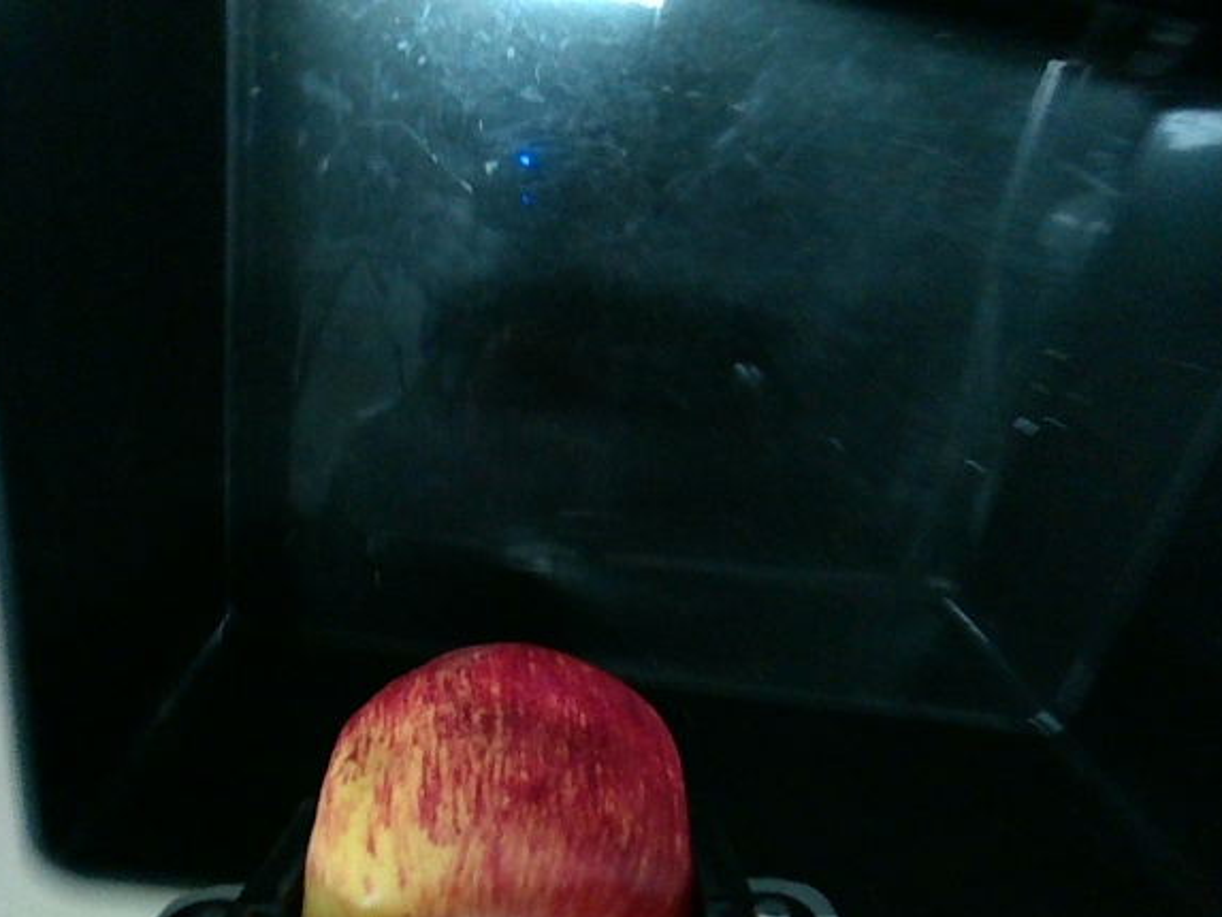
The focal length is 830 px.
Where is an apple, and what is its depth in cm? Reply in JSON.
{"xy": [500, 864], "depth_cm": 11.9}
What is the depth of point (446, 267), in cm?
22.5
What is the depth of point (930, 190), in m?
0.22
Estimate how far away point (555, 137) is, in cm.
21.1
